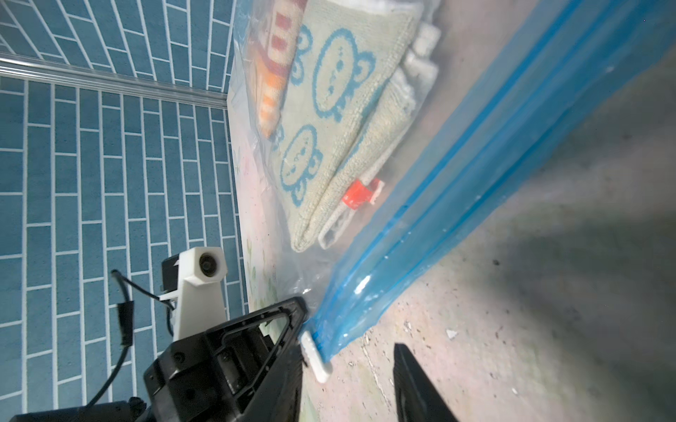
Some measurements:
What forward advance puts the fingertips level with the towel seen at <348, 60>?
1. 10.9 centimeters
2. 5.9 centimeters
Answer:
1.
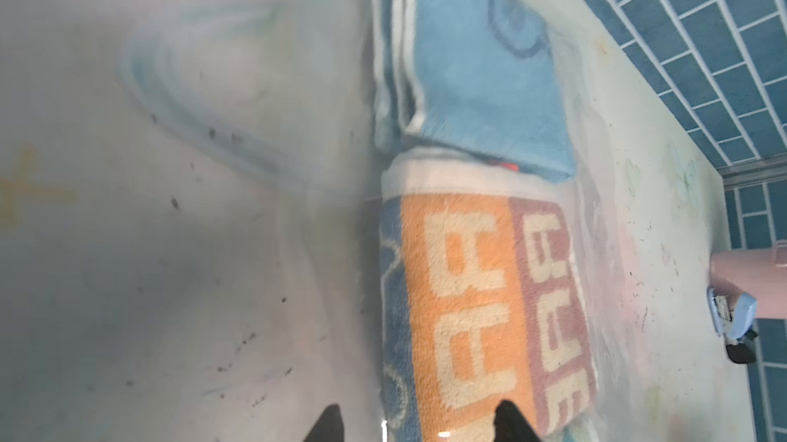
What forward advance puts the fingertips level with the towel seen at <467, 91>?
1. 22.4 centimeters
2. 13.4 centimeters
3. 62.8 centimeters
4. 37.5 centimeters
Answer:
2.
